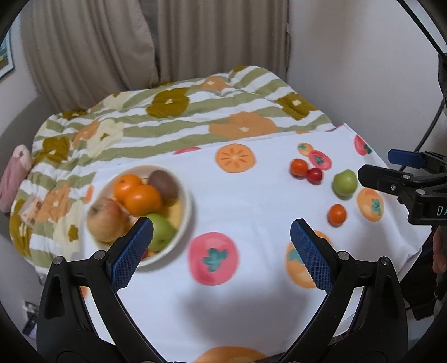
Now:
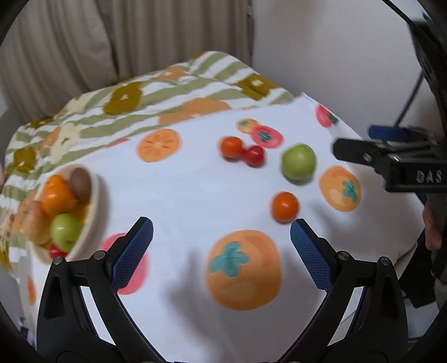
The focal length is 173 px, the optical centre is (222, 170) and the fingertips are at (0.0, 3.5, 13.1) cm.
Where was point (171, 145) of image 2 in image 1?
[246, 159]
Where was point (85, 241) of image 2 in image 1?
[179, 240]
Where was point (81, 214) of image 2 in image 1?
[165, 215]
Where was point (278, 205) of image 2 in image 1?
[334, 213]
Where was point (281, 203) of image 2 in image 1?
[336, 212]
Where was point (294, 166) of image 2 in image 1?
[344, 186]
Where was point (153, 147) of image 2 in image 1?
[231, 159]
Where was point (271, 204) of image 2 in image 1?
[329, 213]
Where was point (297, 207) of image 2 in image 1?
[345, 216]
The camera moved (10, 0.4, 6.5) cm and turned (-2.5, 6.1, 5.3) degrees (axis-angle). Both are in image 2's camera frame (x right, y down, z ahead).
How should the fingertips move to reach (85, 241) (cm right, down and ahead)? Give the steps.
Same point in image 1: (179, 240)
Lens distortion: too large to triangulate
Depth by eye ~ 15.9 cm
Right of the camera ~ -18.0 cm
Down from the camera ~ 9.3 cm
Offset = (right, down, depth) - fingertips = (-18.0, 9.3, 15.9) - (0.0, 3.5, 13.1) = (-18.0, 5.8, 2.8) cm
Between the fingers? no
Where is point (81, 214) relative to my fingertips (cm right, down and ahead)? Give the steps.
Same point in image 1: (165, 215)
Lens distortion: too large to triangulate
Depth by eye ~ 19.6 cm
Right of the camera ~ -22.2 cm
Down from the camera ~ 6.9 cm
Offset = (right, down, depth) - fingertips = (-22.2, 6.9, 19.6) - (0.0, 3.5, 13.1) = (-22.2, 3.4, 6.5) cm
Between the fingers? no
